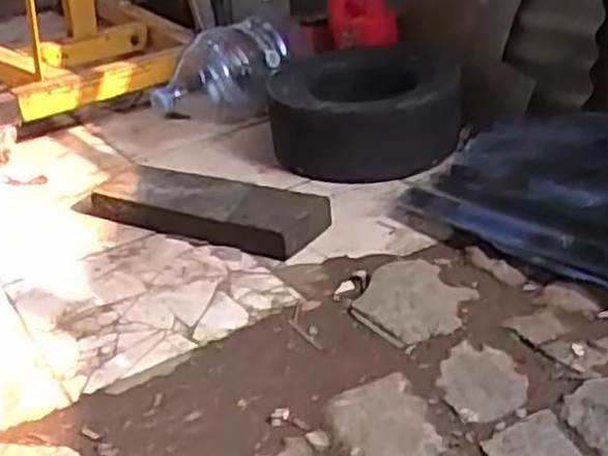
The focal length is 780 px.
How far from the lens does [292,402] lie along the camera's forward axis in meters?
1.073

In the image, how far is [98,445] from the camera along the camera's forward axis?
1032 millimetres

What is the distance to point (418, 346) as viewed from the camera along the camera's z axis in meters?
1.143

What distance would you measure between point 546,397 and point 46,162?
1395 mm

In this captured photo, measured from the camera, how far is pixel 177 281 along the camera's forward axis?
141.2cm

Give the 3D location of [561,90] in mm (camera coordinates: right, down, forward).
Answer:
(511, -272, 1518)

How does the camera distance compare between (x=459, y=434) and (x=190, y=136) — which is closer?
(x=459, y=434)

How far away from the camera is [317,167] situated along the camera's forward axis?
1.744 meters

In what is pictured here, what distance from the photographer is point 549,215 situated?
4.356 ft

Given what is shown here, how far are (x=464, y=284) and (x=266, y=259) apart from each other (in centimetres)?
37.2

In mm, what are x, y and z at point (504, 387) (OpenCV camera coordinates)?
(268, 212, 1025)

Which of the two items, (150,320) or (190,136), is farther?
(190,136)

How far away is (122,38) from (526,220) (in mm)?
1500

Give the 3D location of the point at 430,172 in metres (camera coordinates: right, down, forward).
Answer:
(0.270, -0.118, 1.649)

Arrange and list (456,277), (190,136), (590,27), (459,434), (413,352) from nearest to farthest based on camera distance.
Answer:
(459,434) → (413,352) → (456,277) → (590,27) → (190,136)

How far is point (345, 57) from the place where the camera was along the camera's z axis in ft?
5.882

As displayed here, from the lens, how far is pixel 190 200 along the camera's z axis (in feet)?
5.059

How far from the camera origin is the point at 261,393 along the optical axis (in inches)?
43.24

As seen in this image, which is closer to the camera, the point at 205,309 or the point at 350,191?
the point at 205,309

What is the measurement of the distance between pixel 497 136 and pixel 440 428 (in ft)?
2.576

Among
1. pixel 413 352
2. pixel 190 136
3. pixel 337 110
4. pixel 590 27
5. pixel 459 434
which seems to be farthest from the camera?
pixel 190 136

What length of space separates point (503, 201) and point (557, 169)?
0.111m

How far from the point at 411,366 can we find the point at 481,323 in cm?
13.6
